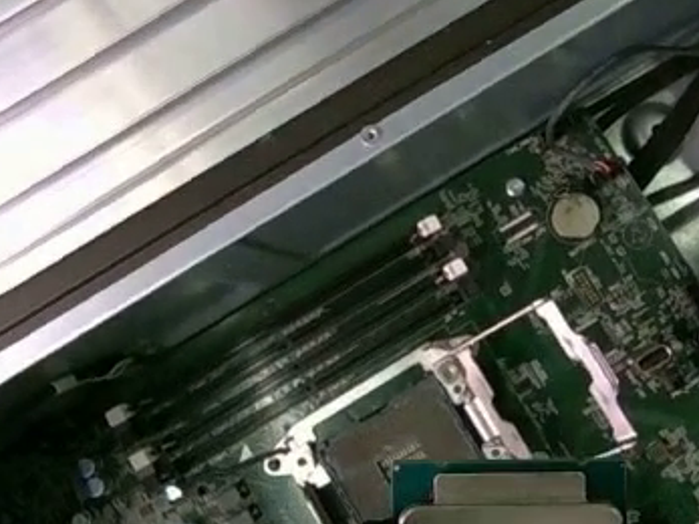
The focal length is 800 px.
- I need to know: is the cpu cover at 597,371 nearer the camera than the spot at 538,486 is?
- no
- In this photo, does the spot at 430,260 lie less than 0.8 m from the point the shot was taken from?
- yes
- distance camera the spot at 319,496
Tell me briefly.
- Looks like 0.337 m.
